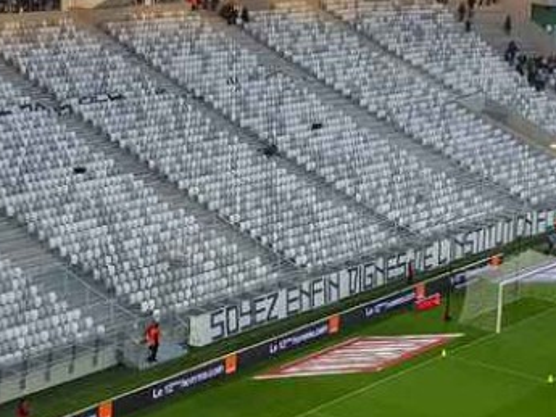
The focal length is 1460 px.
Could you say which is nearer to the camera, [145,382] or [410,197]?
[145,382]

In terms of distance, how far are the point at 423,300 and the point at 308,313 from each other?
3.28 meters

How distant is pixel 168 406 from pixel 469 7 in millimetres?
41134

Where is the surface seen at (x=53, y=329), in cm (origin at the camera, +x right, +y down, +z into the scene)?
(-551, 298, 3572)

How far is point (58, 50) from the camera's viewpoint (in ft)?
162

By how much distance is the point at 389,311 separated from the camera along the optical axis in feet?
135

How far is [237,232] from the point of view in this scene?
43.7m

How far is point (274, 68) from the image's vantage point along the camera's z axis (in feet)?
183

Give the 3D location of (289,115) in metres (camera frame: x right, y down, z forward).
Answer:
(0.40, -3.33, 52.16)

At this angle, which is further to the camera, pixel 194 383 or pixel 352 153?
pixel 352 153

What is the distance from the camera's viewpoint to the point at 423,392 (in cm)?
3520

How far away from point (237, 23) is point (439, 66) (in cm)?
956

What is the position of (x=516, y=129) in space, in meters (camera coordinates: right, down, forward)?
(9.71, -3.22, 60.23)

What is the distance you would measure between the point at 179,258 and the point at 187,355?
13.3 feet

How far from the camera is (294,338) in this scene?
3761 centimetres

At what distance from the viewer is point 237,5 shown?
60.2m

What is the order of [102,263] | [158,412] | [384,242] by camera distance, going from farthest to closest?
[384,242], [102,263], [158,412]

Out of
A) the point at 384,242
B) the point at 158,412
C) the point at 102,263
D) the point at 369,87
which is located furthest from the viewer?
the point at 369,87

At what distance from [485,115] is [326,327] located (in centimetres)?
2351

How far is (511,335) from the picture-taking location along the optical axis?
4012 centimetres

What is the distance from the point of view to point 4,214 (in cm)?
3966

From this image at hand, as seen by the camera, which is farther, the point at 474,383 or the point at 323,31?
the point at 323,31

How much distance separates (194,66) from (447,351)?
18553 millimetres
